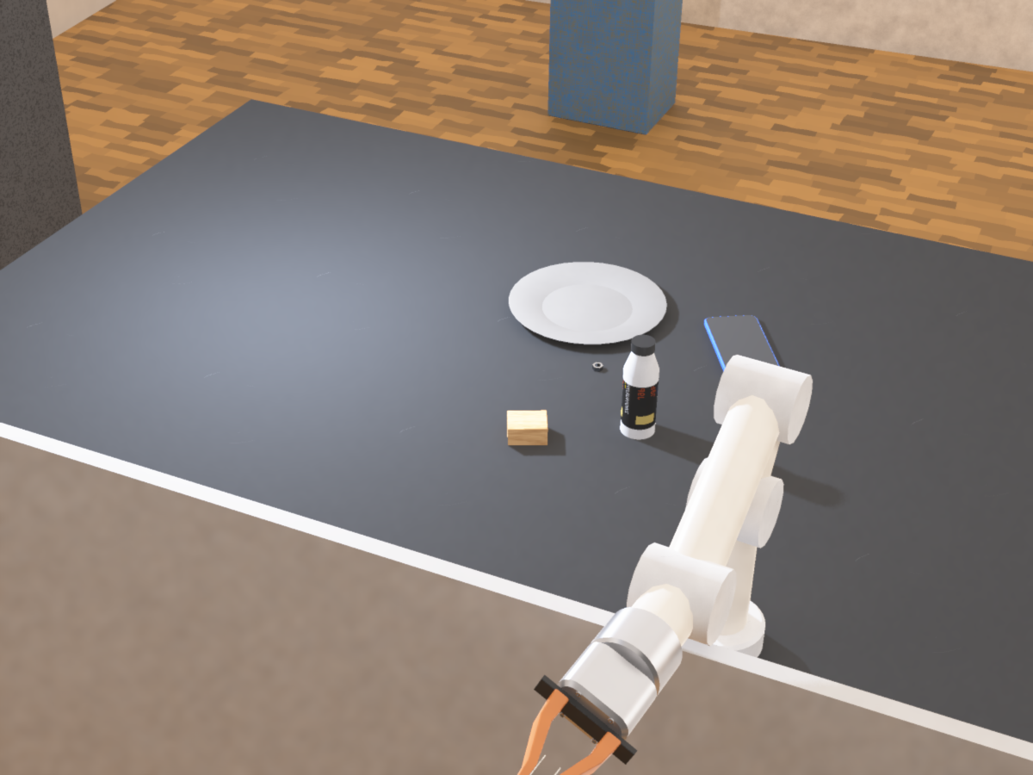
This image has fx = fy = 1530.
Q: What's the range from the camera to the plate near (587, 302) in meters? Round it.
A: around 2.2 meters
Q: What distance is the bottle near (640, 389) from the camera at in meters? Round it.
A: around 1.9 meters
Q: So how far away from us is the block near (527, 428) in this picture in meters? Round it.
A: around 1.9 meters
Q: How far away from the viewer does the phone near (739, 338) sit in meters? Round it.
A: around 2.2 meters
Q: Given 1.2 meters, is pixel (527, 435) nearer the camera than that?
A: nope
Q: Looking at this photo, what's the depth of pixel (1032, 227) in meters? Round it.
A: around 4.3 meters
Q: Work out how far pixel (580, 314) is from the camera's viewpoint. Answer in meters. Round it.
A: around 2.2 meters
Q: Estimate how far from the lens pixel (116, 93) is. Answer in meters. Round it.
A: around 5.0 meters
